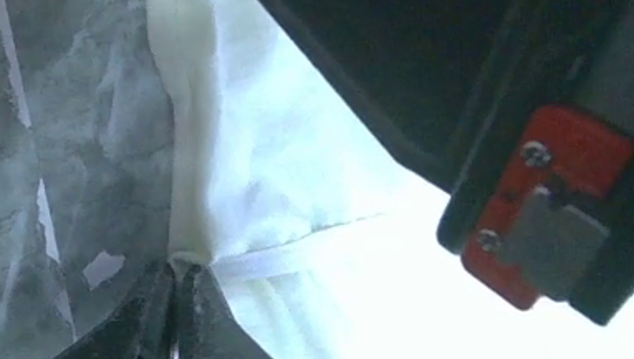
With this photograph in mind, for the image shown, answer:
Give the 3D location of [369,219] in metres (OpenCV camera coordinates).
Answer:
(0.012, 0.010, 0.174)

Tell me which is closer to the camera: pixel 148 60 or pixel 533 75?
pixel 533 75

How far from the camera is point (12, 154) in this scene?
124mm

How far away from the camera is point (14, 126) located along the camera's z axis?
0.404 feet

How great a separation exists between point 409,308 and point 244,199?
0.063m

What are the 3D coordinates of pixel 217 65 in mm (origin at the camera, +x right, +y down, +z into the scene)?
(-20, -22, 140)

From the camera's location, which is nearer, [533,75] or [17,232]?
[533,75]

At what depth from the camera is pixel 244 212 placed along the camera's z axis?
0.503 ft

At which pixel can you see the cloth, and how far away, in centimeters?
(288, 202), 16.0 centimeters

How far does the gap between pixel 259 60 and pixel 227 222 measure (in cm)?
3.5

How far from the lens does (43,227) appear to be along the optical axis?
132mm

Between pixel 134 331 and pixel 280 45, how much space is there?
71 mm

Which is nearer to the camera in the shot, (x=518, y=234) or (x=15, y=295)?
(x=518, y=234)

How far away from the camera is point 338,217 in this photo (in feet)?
0.554

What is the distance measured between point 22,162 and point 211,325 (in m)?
0.051

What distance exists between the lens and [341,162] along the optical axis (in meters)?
0.165

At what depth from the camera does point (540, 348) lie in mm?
229

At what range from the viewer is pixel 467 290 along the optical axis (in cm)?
20.2
